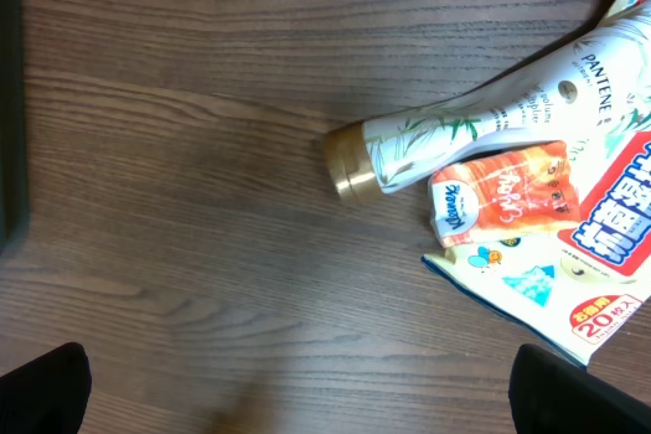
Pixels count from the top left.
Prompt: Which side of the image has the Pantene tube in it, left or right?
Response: Right

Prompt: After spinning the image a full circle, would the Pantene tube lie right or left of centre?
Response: Right

